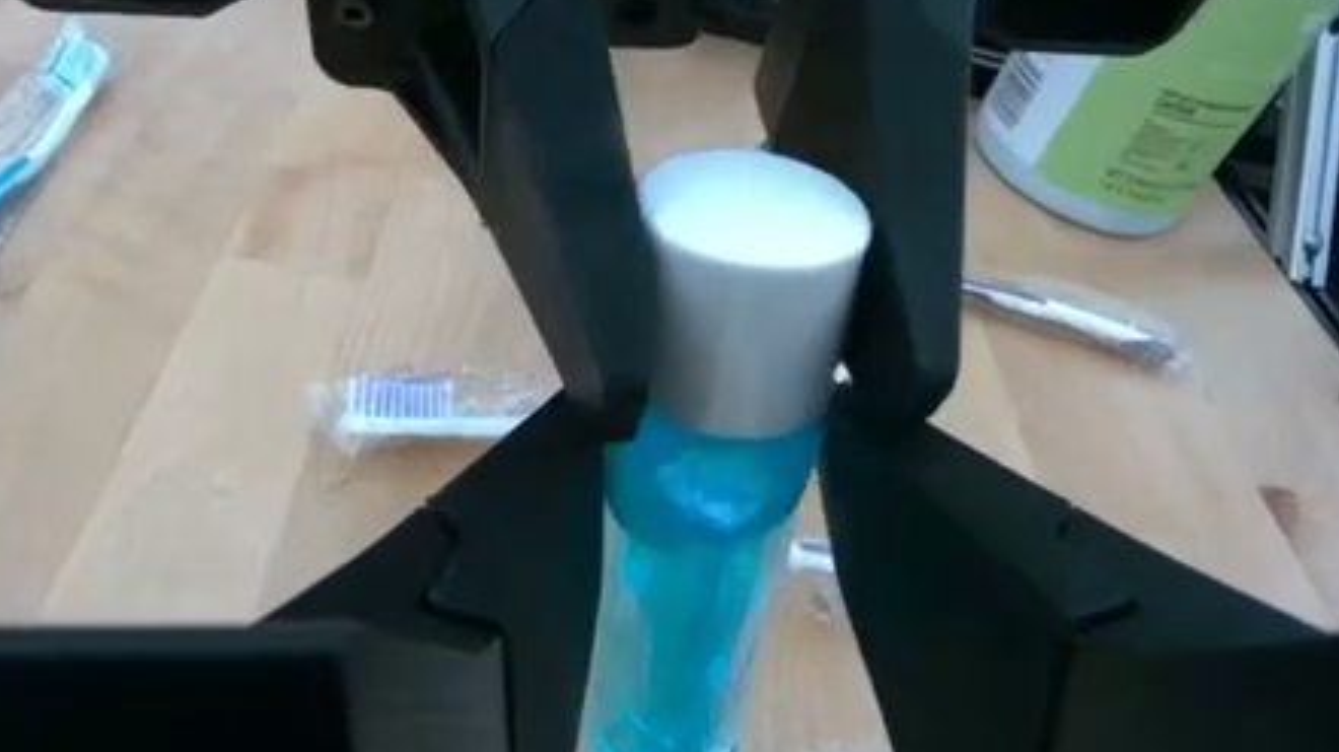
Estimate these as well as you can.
Okay, so there's the toothbrush at (77,56). Is the white cap at (762,223) closer to the camera than that, or farther? Closer
The toothbrush at (77,56) doesn't move. Which direction in the frame, up or down, does the white cap at (762,223) have to travel to reach it? Up
Along the horizontal axis of the image, is the toothbrush at (77,56) left or right of the white cap at (762,223)? Left
Assess: is the white cap at (762,223) too wide for a finger spread of 40 mm? Yes or no? No
